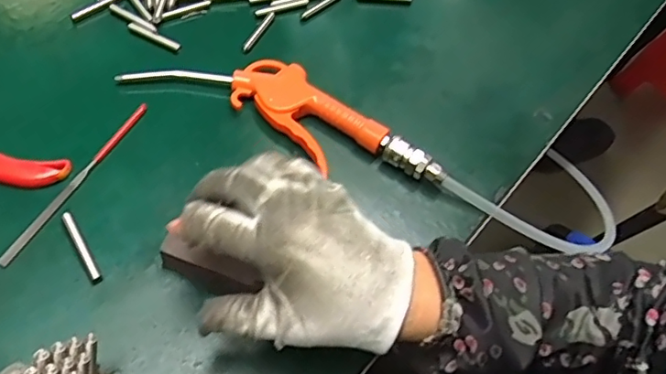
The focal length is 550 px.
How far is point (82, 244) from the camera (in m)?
0.371
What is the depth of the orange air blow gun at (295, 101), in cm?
45.6
